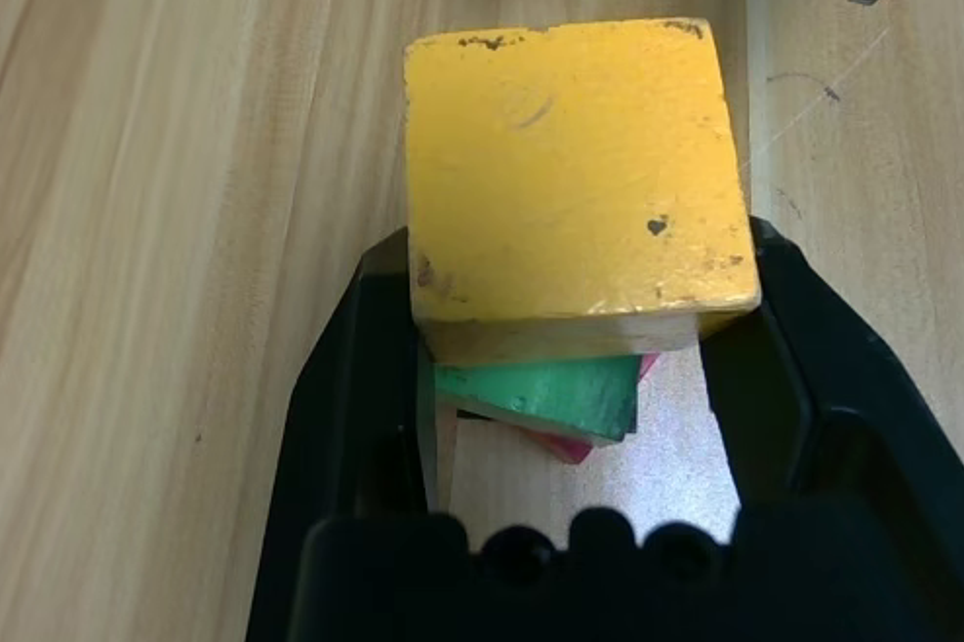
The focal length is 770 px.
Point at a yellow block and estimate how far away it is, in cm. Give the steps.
Location: (580, 215)
Edges: (409, 201), (736, 179)
Size in pixels = sqrt((736 - 409)^2 + (201 - 179)^2) = 328 px
Real size ≈ 4.1 cm
Distance = focal length * real size / size in pixels = 770 * 4.1 / 328 = 9.6 cm
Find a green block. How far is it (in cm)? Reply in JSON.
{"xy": [584, 401], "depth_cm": 13.0}
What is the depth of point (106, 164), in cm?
23.6
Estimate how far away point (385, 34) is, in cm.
24.9
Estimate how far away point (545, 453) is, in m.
0.208
